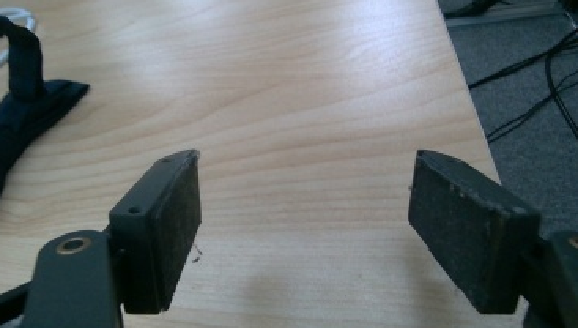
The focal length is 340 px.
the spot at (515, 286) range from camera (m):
0.070
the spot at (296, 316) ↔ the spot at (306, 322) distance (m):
0.004
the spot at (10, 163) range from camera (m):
0.183
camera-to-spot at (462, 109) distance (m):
0.149
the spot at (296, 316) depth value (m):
0.114
